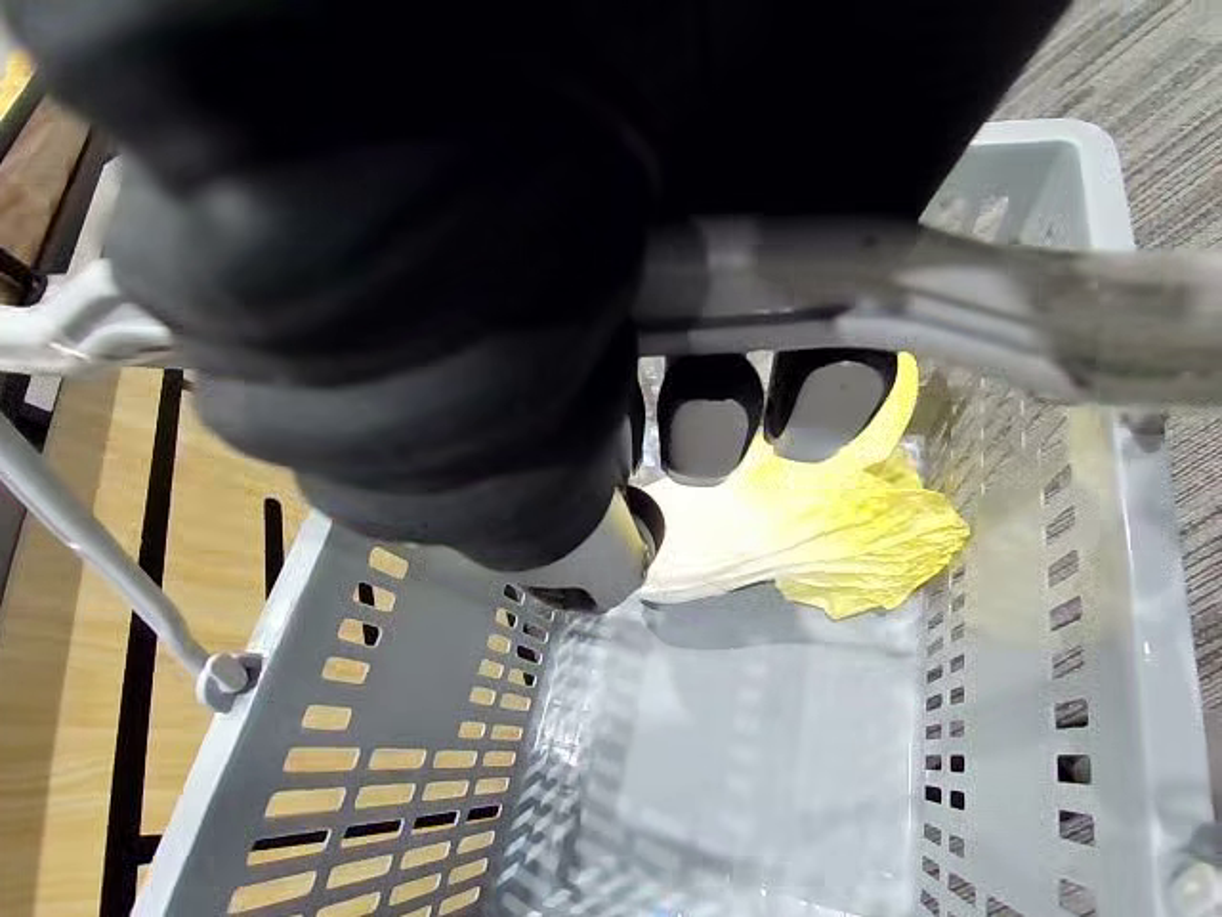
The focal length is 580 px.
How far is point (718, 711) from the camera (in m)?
0.317
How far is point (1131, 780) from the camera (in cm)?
12.0
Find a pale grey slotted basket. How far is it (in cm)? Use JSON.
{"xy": [443, 749], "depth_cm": 28.5}
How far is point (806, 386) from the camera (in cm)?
9.3
